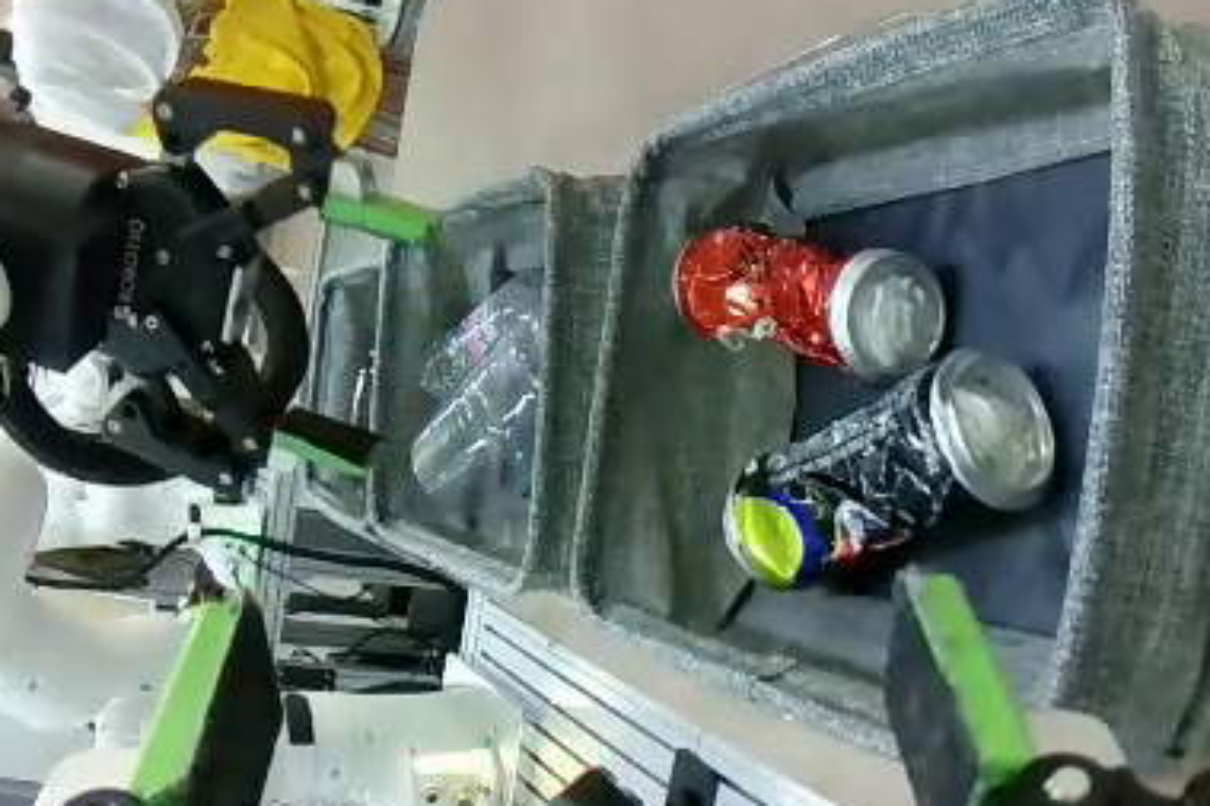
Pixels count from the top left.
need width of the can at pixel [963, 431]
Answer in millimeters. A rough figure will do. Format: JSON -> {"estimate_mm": 50}
